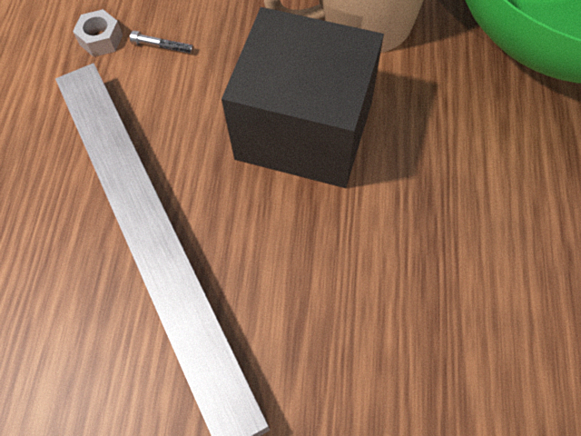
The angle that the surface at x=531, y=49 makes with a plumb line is 14°.
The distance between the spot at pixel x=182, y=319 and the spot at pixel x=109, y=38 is 20.0 centimetres.
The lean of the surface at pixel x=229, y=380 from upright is 90°.
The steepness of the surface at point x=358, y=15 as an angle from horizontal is 86°.
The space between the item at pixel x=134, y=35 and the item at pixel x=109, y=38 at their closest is 0.9 centimetres.
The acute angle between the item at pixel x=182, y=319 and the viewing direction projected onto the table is 25°.
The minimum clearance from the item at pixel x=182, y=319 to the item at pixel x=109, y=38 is 2.4 centimetres.
